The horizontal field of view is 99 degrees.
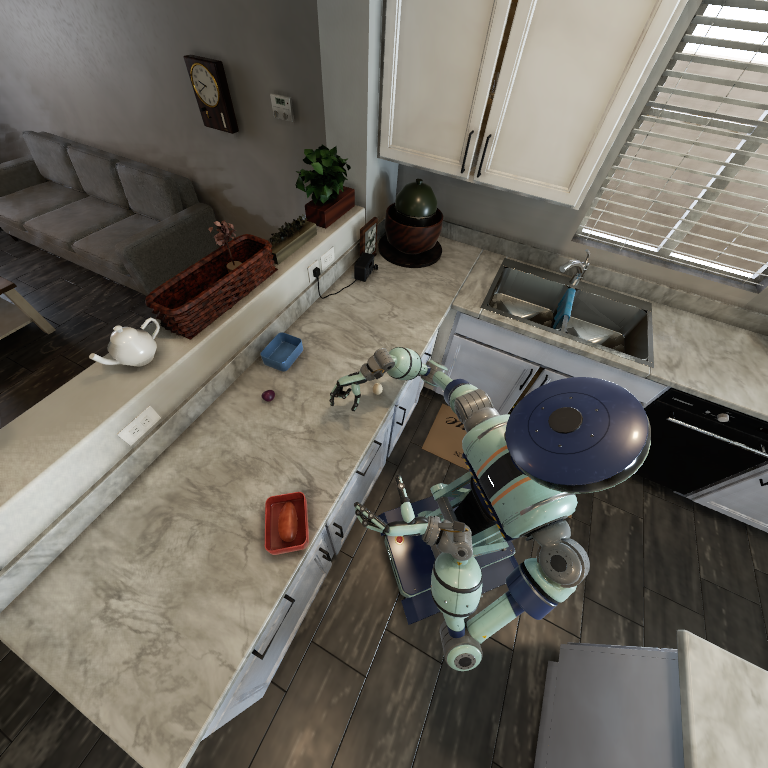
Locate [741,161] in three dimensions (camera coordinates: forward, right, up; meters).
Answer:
(1.410, 1.553, 0.967)

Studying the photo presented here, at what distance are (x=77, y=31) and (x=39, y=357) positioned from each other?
235.5 cm

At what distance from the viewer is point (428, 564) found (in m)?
1.623

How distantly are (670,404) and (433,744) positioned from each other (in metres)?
1.904

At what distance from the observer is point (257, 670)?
3.716 ft

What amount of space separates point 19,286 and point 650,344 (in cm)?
488.2

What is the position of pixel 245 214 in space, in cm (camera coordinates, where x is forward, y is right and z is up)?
(282.5, -120.6, 147.5)

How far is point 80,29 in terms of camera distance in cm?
228.7

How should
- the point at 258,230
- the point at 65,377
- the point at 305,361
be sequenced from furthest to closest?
the point at 258,230 > the point at 65,377 > the point at 305,361

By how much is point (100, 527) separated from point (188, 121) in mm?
2855

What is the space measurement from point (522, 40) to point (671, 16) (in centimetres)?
44.0

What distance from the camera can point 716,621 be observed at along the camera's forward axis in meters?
1.722

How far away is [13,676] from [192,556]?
55.42 inches

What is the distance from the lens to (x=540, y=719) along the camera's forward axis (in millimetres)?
1454

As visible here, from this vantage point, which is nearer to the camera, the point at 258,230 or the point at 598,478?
the point at 598,478

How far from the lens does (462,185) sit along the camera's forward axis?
1902mm

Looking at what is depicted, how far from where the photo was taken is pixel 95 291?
2.968m

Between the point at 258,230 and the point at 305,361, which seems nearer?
the point at 305,361

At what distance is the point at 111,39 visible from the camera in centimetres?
223.6

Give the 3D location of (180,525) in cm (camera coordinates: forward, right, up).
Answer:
(100.7, -63.2, -43.9)

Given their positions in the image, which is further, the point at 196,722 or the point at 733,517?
the point at 733,517

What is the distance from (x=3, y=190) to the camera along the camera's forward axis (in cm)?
308.0

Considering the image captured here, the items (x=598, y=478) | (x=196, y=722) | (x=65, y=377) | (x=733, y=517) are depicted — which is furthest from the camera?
(x=65, y=377)
